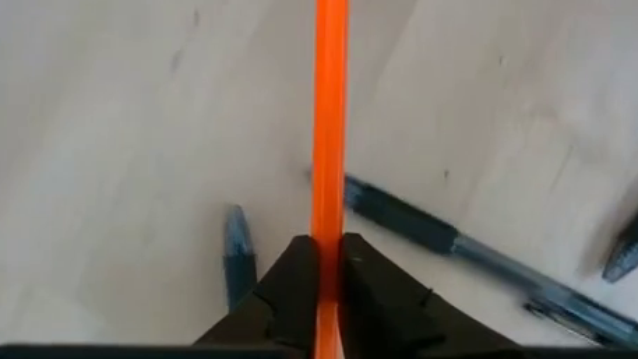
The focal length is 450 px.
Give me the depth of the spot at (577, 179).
6.9 inches from the camera.

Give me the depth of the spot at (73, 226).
5.5 inches from the camera.

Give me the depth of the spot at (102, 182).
5.6 inches from the camera.

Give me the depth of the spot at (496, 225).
6.6 inches from the camera.

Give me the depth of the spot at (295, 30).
6.3 inches from the camera.

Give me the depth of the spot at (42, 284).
5.4 inches from the camera.

